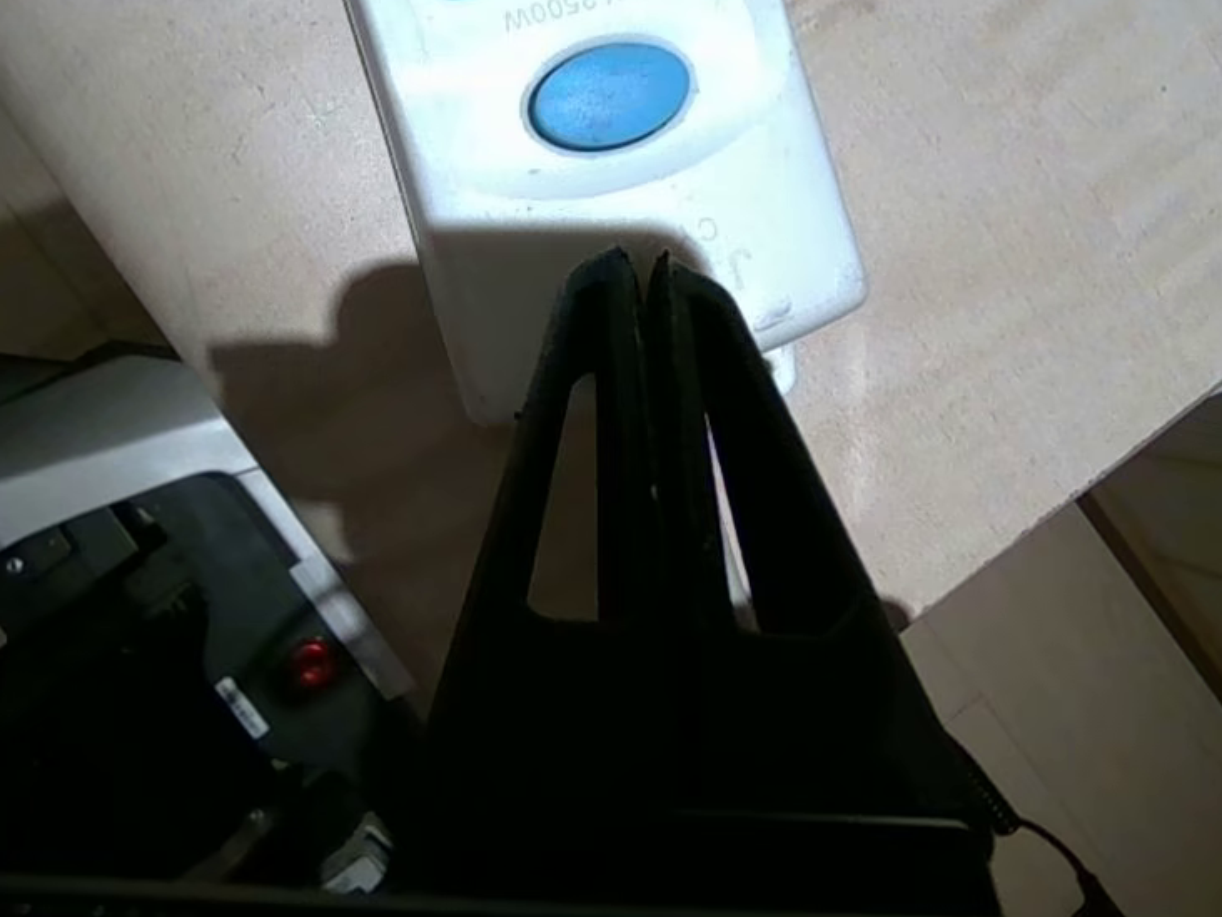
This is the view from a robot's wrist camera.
(1) Give your best guess for how wide the round blue button is.
Solution: Approximately 1.2 centimetres.
